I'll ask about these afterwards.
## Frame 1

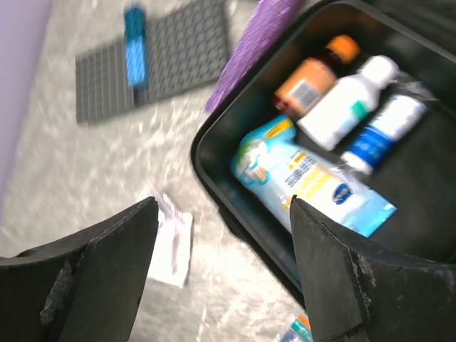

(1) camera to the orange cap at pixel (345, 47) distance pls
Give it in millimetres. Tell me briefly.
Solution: Somewhere near 289 millimetres.
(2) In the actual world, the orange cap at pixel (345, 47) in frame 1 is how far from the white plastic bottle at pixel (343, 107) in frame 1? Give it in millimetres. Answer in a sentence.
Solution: It's about 68 millimetres.
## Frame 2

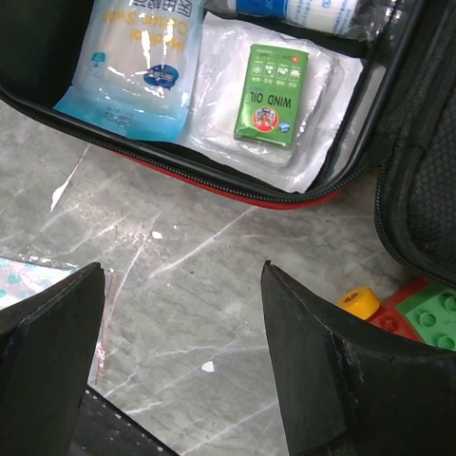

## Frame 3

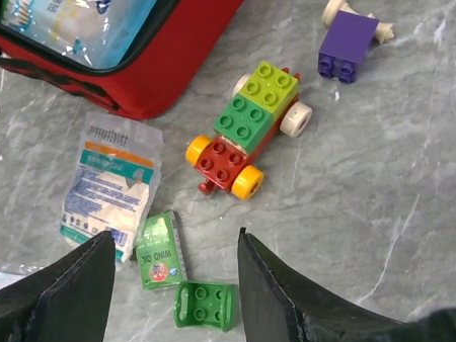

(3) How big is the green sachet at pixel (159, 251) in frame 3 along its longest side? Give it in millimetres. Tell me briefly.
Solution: 58 millimetres or so.
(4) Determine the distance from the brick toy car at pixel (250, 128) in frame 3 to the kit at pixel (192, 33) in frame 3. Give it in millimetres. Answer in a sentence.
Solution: They're about 96 millimetres apart.
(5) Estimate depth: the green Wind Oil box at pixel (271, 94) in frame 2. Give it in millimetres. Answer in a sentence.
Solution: The camera is 223 millimetres from the green Wind Oil box at pixel (271, 94) in frame 2.
